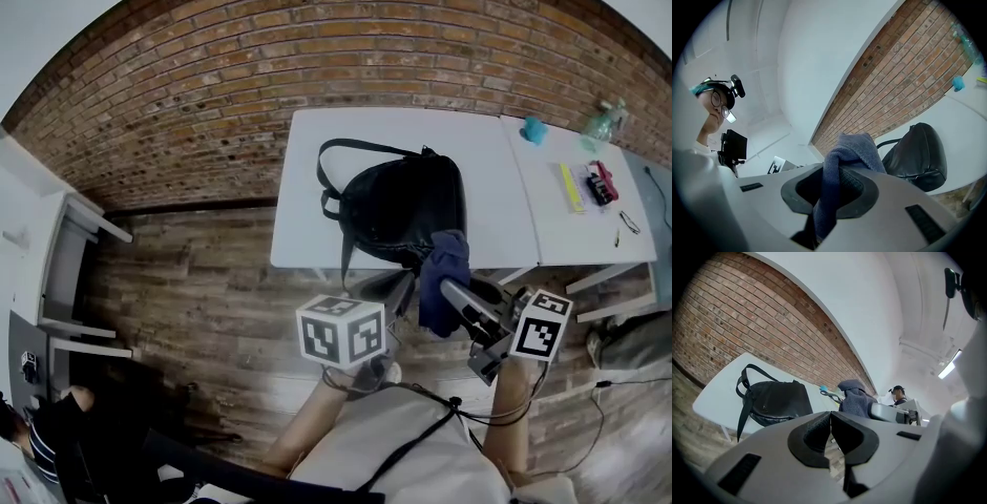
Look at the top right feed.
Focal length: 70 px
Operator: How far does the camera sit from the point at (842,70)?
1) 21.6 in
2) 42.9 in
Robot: 1) 21.6 in
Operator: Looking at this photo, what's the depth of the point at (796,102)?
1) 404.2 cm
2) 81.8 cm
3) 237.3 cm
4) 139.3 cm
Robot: 4) 139.3 cm
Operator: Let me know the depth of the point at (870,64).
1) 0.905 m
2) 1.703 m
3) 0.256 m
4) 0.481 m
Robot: 4) 0.481 m
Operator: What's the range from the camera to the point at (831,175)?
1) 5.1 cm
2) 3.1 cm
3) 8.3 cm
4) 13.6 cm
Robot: 3) 8.3 cm
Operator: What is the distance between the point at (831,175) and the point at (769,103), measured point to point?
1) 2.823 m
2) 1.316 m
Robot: 1) 2.823 m
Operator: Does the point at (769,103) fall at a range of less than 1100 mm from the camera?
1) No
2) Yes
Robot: 1) No
